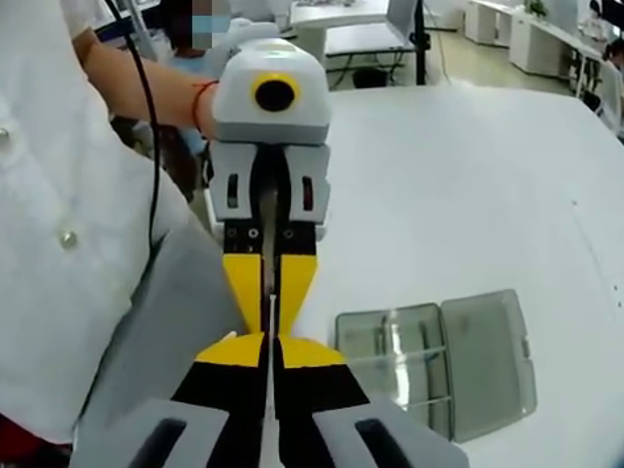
distance camera to the spot at <73, 314> = 13.5 cm
distance camera to the spot at <399, 335> = 31.0 cm
distance camera to the spot at <306, 90> = 14.4 cm
distance camera to the spot at <302, 26> = 162.7 cm
distance camera to the spot at <99, 257> = 16.0 cm
distance camera to the spot at <98, 120> = 16.5 cm
distance camera to the spot at <248, 180> = 17.4 cm
3D distance between the spot at <99, 257> and the spot at <302, 26> = 211.9 cm
